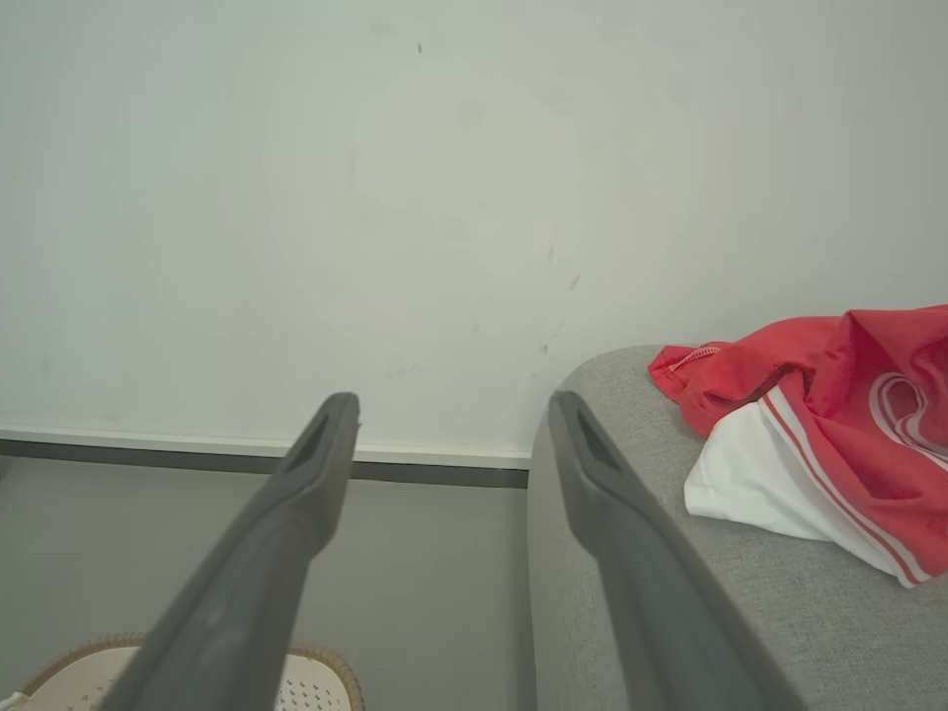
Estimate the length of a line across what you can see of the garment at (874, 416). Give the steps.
Physical size ~ 14.4 cm
Endpoints: (860, 310), (896, 577)
Size in pixels = sqrt((896 - 860)**2 + (577 - 310)**2) = 269 px
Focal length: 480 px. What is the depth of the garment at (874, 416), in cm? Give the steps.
Depth = focal length * physical size / size in pixels = 480 * 14.4 / 269 = 25.7 cm
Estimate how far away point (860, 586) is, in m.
0.227
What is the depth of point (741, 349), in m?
0.328
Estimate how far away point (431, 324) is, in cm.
63.5
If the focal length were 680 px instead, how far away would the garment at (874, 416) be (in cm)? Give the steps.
Depth = focal length * physical size / size in pixels = 680 * 14.4 / 269 = 36.4 cm
